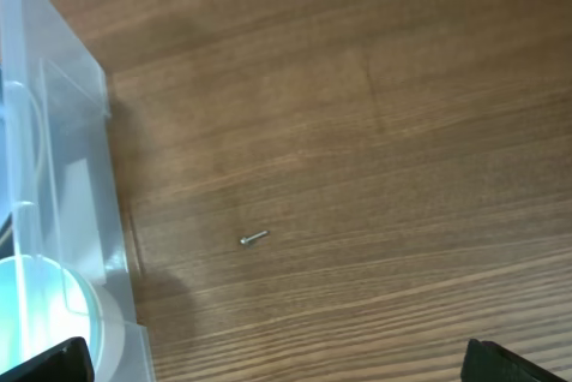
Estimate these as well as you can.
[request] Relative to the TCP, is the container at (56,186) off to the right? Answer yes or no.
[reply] No.
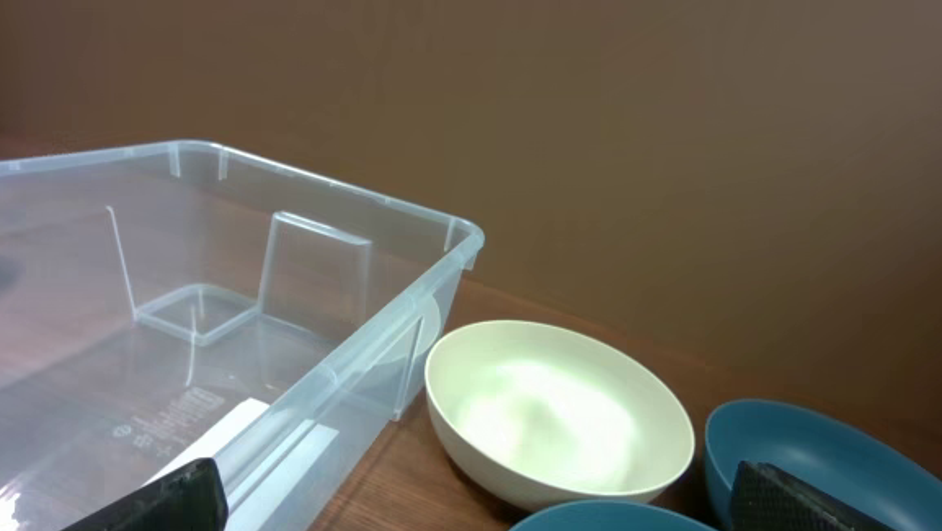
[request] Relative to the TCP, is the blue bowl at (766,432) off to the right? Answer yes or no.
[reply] Yes.
